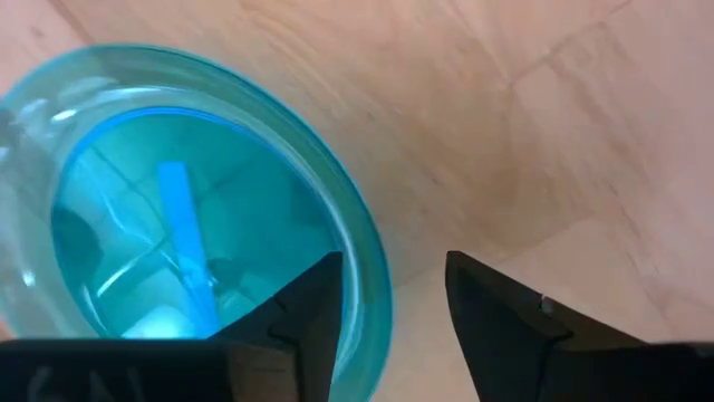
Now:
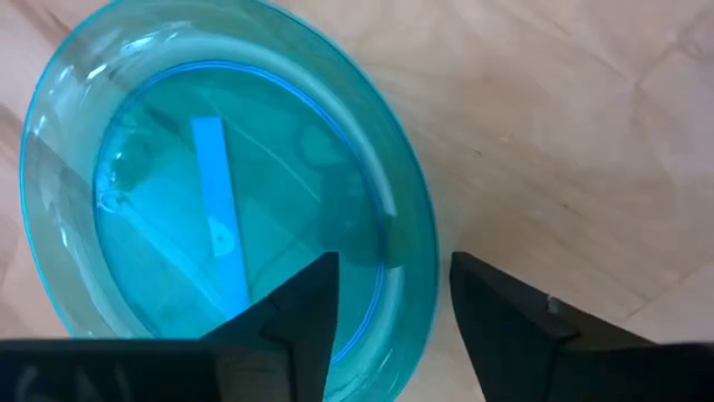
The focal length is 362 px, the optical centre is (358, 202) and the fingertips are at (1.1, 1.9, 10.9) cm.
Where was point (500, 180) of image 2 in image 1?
[385, 145]
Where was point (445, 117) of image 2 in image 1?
[348, 76]
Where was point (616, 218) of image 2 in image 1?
[472, 196]
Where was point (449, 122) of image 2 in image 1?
[351, 82]
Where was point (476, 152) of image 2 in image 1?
[369, 114]
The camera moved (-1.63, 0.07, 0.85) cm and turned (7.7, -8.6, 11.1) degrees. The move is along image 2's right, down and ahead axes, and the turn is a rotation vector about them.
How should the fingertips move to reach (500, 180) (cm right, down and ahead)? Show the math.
Same point in image 1: (385, 145)
Lens distortion: small
Corrected for the turn = (385, 145) rotated by (-7.7, 8.6, -11.1) degrees = (433, 184)
Parallax in x = 433 - 500 = -67 px
Pixels from centre = 433 - 358 = 75 px
Depth = (focal length * move right - pixels from centre * move ahead) / parallax = (362 * (-1.63) - 75 * 0.85) / (-67) = (-590.06 - 63.75) / (-67) = -653.81 / (-67) = 9.8 cm
Right of the camera = (x - centre x) * depth / focal length = (500 - 358) * 9.8 / 362 = 3.8 cm
Down from the camera = (y - centre y) * depth / focal length = (180 - 202) * 9.8 / 362 = -0.6 cm
Offset = (right, down, depth) - fingertips = (3.8, -0.6, 9.8) - (1.1, 1.9, 10.9) = (2.7, -2.5, -1.1) cm
Between the fingers? no
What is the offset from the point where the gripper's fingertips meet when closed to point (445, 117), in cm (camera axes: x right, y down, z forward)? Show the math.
Same point in image 1: (348, 76)
Lens distortion: small
Corrected for the turn = (348, 76) rotated by (-7.7, 8.6, -11.1) degrees = (383, 127)
Parallax in x = 383 - 445 = -62 px
Pixels from centre = 383 - 358 = 25 px
Depth = (focal length * move right - pixels from centre * move ahead) / parallax = (362 * (-1.63) - 25 * 0.85) / (-62) = (-590.06 - 21.25) / (-62) = -611.31 / (-62) = 9.9 cm
Right of the camera = (x - centre x) * depth / focal length = (445 - 358) * 9.9 / 362 = 2.4 cm
Down from the camera = (y - centre y) * depth / focal length = (117 - 202) * 9.9 / 362 = -2.3 cm
Offset = (right, down, depth) - fingertips = (2.4, -2.3, 9.9) - (1.1, 1.9, 10.9) = (1.3, -4.2, -1.0) cm
Between the fingers? no
